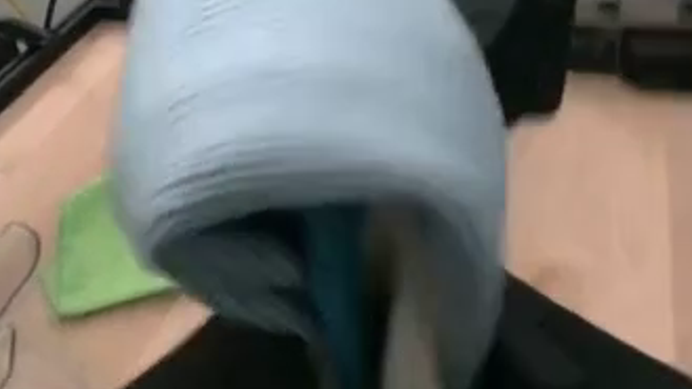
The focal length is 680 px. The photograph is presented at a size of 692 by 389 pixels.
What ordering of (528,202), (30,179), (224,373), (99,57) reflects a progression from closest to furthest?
(224,373), (528,202), (30,179), (99,57)

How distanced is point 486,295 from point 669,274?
1.289ft

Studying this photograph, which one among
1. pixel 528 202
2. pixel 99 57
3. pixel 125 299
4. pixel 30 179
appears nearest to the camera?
pixel 125 299

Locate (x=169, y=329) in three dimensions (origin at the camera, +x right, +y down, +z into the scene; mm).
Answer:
(-107, 80, 410)

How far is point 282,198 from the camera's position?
0.206 feet

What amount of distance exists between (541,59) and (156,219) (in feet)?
0.456

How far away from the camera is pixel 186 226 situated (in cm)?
6.4

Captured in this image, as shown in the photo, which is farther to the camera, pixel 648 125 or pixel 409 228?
pixel 648 125

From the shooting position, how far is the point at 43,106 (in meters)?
0.586

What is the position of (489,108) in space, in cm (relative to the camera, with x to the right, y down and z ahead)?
(1.5, -0.9, 7.2)

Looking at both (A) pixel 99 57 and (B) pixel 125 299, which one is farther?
(A) pixel 99 57

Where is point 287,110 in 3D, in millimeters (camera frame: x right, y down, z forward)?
(-5, -8, 62)

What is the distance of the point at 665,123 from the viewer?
1.692 ft

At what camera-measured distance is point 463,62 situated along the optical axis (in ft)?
0.235

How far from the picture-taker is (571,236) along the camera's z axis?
0.443 meters

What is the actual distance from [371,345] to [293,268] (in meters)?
0.014

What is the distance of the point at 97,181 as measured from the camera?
0.491 metres

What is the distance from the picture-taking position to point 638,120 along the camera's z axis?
52.0 cm

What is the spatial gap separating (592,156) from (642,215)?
60 mm

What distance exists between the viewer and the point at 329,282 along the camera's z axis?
7.4cm

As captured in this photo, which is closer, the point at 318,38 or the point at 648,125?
the point at 318,38
